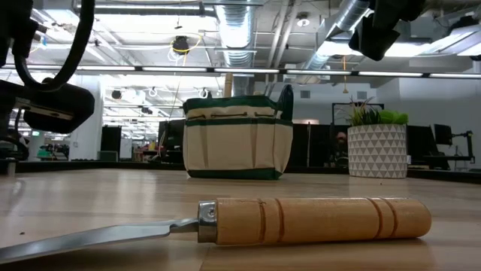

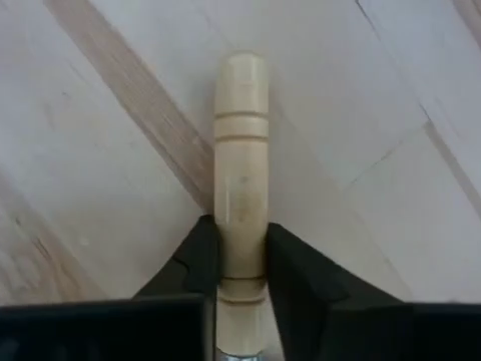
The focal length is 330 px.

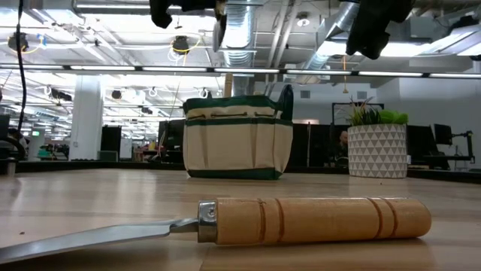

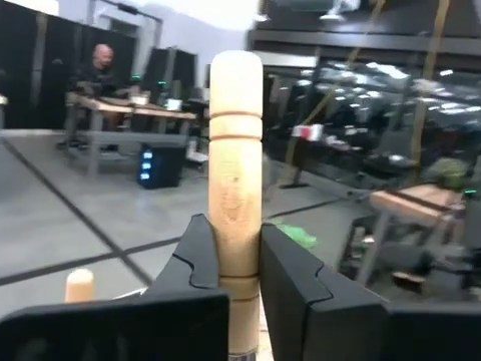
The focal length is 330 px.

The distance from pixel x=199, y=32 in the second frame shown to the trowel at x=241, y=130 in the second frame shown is 4 cm.
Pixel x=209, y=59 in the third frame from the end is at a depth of 11 cm.
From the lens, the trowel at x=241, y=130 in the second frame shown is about 10 cm away.
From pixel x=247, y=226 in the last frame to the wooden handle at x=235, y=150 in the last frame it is 2 cm.
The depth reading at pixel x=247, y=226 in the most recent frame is 10 cm.
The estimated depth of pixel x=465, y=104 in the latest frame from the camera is 424 cm.
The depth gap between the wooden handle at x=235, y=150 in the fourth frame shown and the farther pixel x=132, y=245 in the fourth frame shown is 224 cm.
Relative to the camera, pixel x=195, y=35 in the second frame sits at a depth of 11 cm.
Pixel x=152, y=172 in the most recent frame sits 352 cm from the camera.
